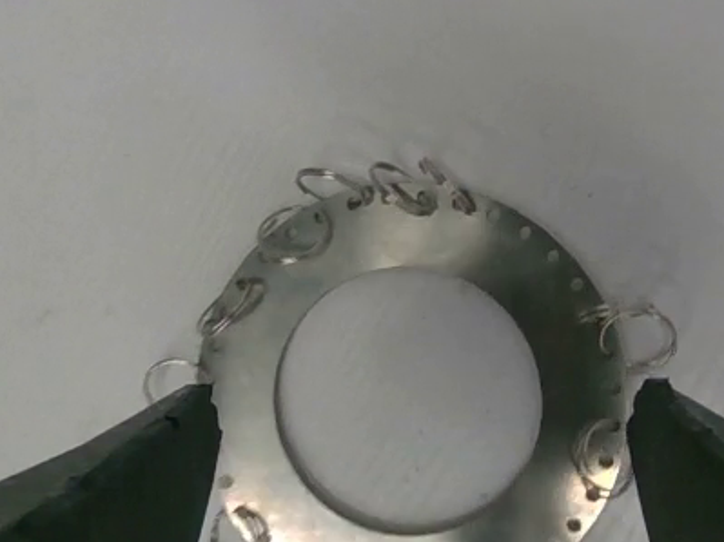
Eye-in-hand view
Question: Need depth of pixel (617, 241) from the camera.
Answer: Depth: 0.240 m.

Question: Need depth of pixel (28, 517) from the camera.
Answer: Depth: 0.086 m.

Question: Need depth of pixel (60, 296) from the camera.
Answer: Depth: 0.281 m.

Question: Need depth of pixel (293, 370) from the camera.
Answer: Depth: 0.263 m.

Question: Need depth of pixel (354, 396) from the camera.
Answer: Depth: 0.258 m.

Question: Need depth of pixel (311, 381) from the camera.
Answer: Depth: 0.261 m.

